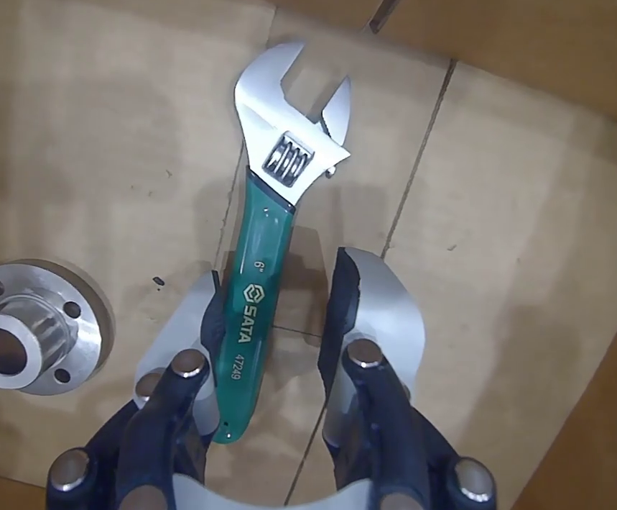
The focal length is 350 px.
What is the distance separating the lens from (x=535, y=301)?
0.530 feet

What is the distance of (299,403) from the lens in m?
0.160

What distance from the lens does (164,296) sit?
14.2 centimetres

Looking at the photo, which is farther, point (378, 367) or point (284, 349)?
point (284, 349)

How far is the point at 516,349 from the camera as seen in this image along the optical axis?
0.544ft

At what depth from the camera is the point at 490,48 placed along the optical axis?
0.115 meters

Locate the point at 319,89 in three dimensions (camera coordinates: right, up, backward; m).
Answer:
(0.003, 0.062, -0.132)

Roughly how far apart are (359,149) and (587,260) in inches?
4.73

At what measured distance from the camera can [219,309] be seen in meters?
0.111

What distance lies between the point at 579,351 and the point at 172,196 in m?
0.206

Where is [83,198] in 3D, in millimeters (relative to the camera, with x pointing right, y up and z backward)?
(-90, 23, -130)

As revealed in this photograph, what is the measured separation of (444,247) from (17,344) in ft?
0.562

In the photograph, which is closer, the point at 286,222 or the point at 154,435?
the point at 154,435

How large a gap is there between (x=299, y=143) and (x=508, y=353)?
0.139 m

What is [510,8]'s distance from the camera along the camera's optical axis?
3.54 inches

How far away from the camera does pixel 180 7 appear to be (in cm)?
12.1

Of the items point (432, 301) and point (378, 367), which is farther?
point (432, 301)

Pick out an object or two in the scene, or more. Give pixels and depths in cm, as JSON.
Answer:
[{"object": "wrench", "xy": [263, 250], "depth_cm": 13.0}]
